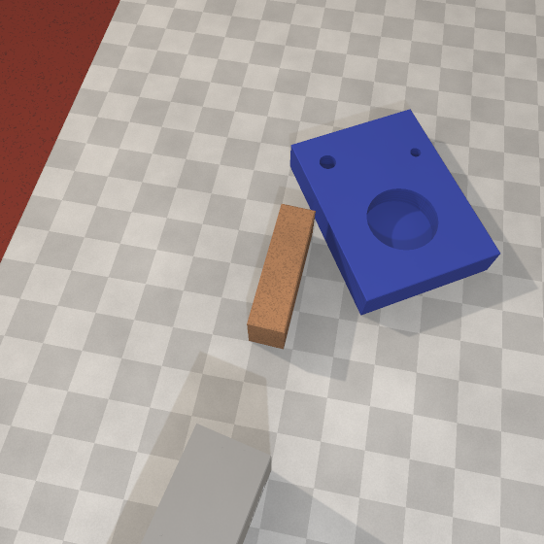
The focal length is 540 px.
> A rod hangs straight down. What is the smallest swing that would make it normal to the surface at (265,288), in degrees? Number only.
0
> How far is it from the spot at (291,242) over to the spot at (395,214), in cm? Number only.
8
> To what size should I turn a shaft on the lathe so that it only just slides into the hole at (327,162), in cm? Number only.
1
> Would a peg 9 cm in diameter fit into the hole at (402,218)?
no
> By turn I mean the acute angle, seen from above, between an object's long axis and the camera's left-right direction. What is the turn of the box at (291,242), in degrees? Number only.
76
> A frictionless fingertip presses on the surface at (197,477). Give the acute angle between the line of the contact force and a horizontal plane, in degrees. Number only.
90
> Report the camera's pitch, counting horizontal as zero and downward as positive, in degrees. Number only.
65
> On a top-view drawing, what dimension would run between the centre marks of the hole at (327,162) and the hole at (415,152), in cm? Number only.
6
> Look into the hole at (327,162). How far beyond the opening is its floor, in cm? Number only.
1
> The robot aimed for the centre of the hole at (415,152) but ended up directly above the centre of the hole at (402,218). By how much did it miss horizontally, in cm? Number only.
5
